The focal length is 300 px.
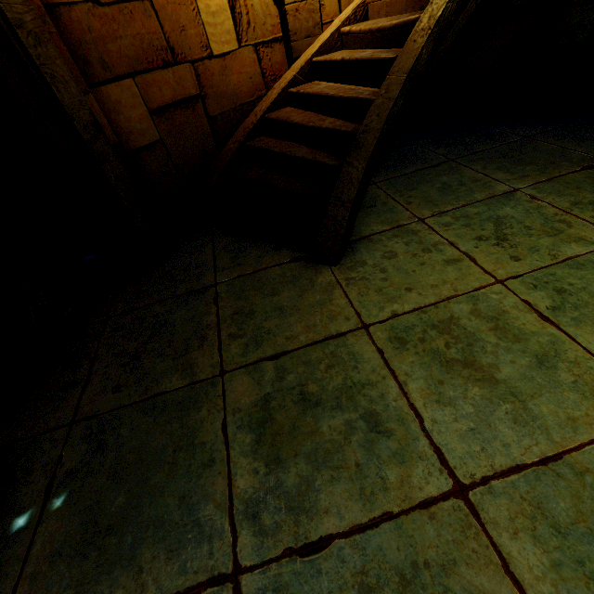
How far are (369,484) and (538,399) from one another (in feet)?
3.45

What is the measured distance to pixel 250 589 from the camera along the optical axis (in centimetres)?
131

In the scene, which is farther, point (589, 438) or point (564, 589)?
point (589, 438)

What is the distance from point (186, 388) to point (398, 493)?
151 centimetres

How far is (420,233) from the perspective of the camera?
2.97m

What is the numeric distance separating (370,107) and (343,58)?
1.17 m

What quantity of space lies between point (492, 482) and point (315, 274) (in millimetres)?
1943

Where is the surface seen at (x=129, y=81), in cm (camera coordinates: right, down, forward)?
(-187, -240, 331)

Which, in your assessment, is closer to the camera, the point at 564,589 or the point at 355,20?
the point at 564,589

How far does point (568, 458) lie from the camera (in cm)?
143

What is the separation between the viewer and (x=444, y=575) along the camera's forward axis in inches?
48.4

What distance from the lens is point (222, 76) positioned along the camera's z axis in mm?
3969

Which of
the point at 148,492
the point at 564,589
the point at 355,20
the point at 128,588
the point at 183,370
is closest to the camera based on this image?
the point at 564,589

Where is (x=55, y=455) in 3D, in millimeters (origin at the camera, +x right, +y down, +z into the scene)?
(-1610, 1054, 1978)

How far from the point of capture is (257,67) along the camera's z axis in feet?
13.6

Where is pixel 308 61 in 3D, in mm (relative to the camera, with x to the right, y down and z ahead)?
(157, -3184, 4020)

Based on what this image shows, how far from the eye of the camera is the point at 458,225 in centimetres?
294

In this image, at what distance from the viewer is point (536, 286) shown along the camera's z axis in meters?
2.21

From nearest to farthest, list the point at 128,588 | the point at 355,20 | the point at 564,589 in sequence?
the point at 564,589, the point at 128,588, the point at 355,20

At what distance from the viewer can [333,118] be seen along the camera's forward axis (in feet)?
10.9

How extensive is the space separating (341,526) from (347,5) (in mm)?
5770

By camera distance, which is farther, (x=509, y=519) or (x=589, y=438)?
(x=589, y=438)

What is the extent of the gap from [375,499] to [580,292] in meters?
2.02
